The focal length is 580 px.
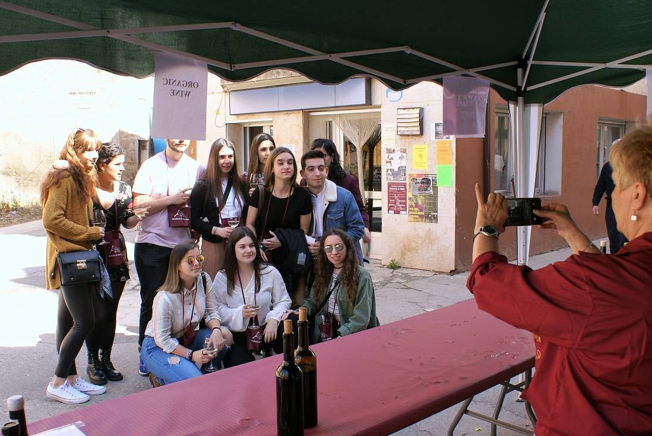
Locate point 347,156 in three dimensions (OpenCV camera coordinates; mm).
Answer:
(340, -995, 9509)

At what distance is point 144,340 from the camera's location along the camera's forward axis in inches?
147

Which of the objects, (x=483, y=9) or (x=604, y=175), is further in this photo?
(x=604, y=175)

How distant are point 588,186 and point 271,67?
862 centimetres

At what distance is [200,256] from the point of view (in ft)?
12.5

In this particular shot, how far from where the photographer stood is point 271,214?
4337 millimetres

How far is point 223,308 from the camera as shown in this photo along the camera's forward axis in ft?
13.1

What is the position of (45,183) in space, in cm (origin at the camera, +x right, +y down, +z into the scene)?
(-182, -22, 378)

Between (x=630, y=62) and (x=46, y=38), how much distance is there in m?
3.80

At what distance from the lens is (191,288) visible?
3.85 metres

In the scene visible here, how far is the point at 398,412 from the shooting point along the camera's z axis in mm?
2032

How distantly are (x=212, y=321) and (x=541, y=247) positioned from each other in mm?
7177

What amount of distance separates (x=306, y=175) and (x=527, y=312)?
10.1 ft

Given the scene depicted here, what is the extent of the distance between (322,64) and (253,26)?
0.77 metres

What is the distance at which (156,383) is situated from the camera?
384 centimetres

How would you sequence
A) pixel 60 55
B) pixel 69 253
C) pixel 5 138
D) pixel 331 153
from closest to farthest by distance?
pixel 60 55 → pixel 69 253 → pixel 331 153 → pixel 5 138

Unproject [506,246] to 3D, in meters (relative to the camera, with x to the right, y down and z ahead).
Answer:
(2.72, 0.44, 8.85)

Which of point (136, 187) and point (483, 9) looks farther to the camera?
point (136, 187)

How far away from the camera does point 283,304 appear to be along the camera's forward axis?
4084mm

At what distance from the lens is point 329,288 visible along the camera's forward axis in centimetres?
402

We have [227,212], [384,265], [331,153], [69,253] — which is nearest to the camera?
[69,253]

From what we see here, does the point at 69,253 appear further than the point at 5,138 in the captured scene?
No

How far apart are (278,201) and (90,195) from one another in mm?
1305
